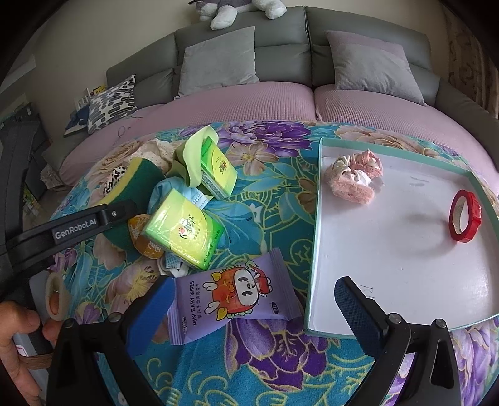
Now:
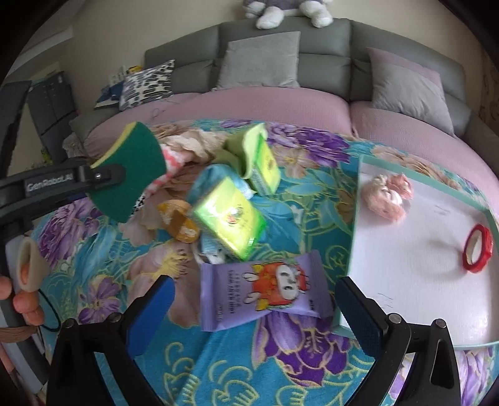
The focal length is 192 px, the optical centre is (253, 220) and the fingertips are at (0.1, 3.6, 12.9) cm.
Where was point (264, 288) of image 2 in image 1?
[223, 296]
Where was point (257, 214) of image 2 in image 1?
[211, 221]
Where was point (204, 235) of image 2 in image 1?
[165, 249]
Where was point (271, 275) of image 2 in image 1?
[229, 282]
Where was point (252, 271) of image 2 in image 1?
[212, 280]
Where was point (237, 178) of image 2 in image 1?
[187, 188]
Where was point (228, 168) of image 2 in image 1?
[177, 178]
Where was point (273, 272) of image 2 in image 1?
[231, 278]
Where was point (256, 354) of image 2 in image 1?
[228, 362]
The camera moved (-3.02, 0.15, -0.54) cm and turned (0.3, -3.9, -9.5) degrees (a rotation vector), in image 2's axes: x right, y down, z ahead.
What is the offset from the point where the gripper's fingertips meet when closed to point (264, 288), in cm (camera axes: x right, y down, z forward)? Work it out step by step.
Match in image 1: (223, 296)
Lens distortion: too large to triangulate
Estimated depth ≈ 13.7 cm
Right of the camera ≈ 0.9 cm
Down from the camera ≈ 5.1 cm
From the fingertips = (right, down, depth) − fingertips = (0.9, 5.1, 13.7) − (0.1, 3.6, 12.9) = (0.8, 1.5, 0.8) cm
Between the fingers? maybe
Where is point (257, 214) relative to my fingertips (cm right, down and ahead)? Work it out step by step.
Match in image 1: (211, 221)
Lens distortion: small
Corrected for the turn = (211, 221) rotated by (-0.3, 3.9, 9.5) degrees = (225, 216)
Disparity in x = 225 − 257 = -32 px
Pixels from centre = 225 − 253 = -28 px
Depth = (focal length × move right − pixels from centre × move ahead) ÷ disparity = (192 × (-3.02) − (-28) × (-0.54)) ÷ (-32) = (-579.84 − 15.12) ÷ (-32) = -594.96 ÷ (-32) = 18.6 cm
Right of the camera = (x − centre x) × depth ÷ focal length = (257 − 253) × 18.6 ÷ 192 = 0.4 cm
Down from the camera = (y − centre y) × depth ÷ focal length = (214 − 220) × 18.6 ÷ 192 = -0.6 cm
From the fingertips = (right, down, depth) − fingertips = (0.4, -0.6, 18.6) − (0.1, 3.6, 12.9) = (0.3, -4.2, 5.7) cm
Between the fingers? no
